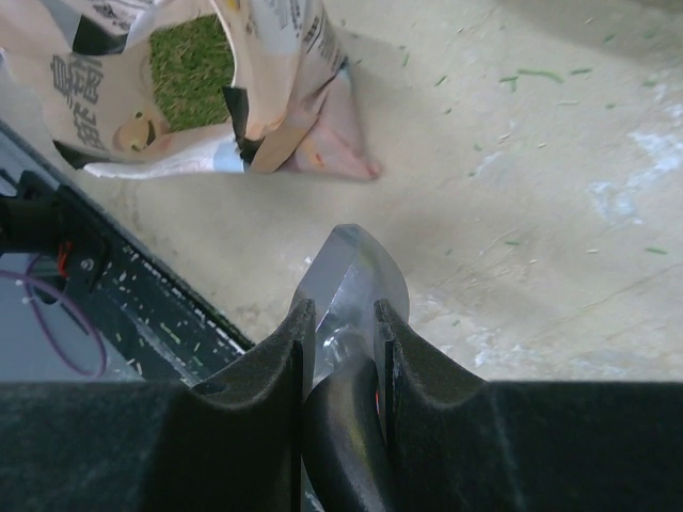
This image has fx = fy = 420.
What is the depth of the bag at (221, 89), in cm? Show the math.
Real size ~ 19.5 cm
Opposite edges: (33, 89), (351, 89)
Apparent size = 351 - 33 = 318 px
Distance from the camera = focal length * real size / apparent size = 420 * 19.5 / 318 = 25.8 cm
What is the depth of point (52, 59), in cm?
20.4
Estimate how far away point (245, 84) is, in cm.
18.2
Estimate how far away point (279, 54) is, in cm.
22.9
